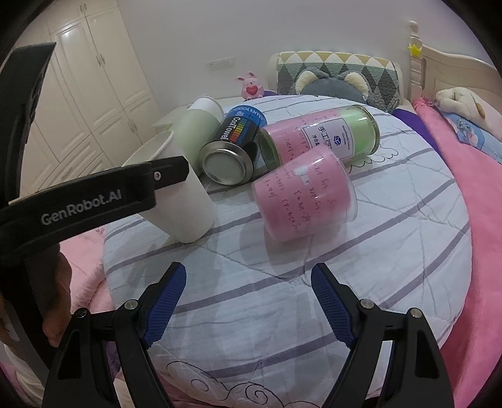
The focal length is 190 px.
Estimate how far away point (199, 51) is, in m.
1.032
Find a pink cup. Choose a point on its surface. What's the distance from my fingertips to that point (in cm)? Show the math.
Where the fingertips would meet: at (249, 268), depth ≈ 12.9 cm
Pink cup: at (309, 194), depth ≈ 12.4 cm
Forward = object depth − fingertip depth = 12.4 − 12.9 = -0.5 cm
Right of the fingertips ≈ 4.0 cm
Down from the fingertips ≈ -5.0 cm
Total distance = √(forward² + right² + down²) = √((-0.5)² + 4.0² + (-5.0)²) = 6.4 cm
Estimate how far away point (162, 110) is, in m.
1.693
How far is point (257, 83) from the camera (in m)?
0.771
